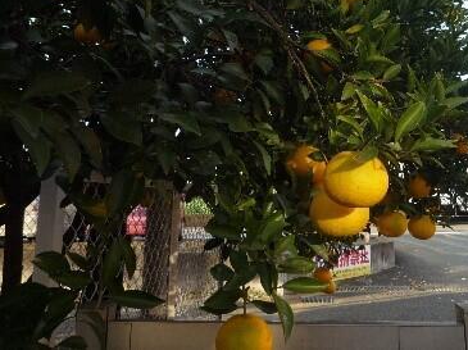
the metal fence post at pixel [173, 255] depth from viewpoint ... 4.1 m.
